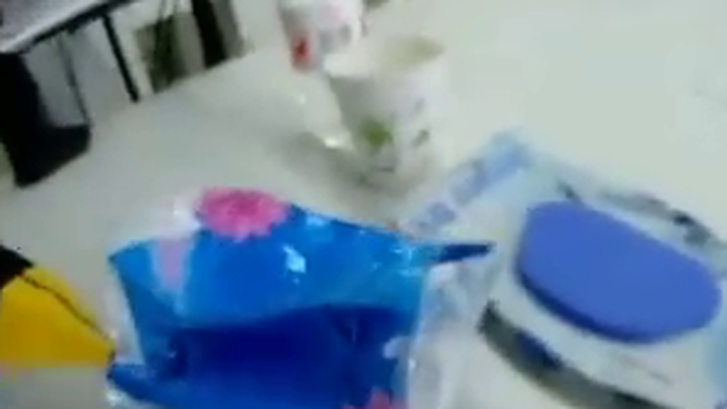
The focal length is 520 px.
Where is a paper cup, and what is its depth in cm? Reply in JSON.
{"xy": [387, 82], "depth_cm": 27.7}
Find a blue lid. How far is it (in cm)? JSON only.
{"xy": [600, 273], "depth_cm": 23.0}
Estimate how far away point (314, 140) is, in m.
0.402
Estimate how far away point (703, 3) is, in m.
0.613
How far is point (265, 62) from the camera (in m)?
0.587
